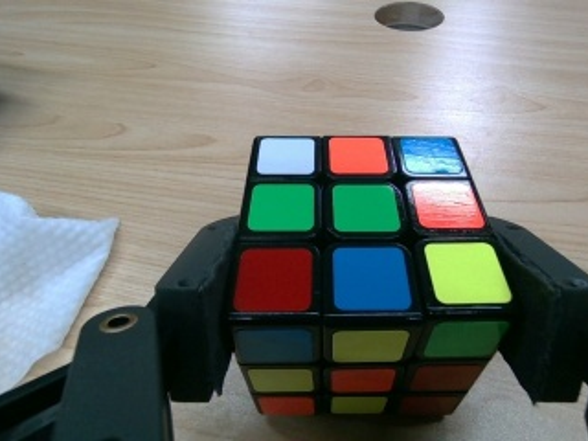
Query: distance camera the surface at (463,204)
No need to be exact.
Result: roughly 3 in
Query: Is the surface at (289,70) or is the surface at (498,293) the farther one from the camera?
Result: the surface at (289,70)
Query: From where this photo was taken, how far away is the cube at (368,276)? No need to be exact.
Result: roughly 3 in
Query: Work out how far the surface at (340,291) is from the camera's viewpoint. No need to be exact.
Result: roughly 3 in
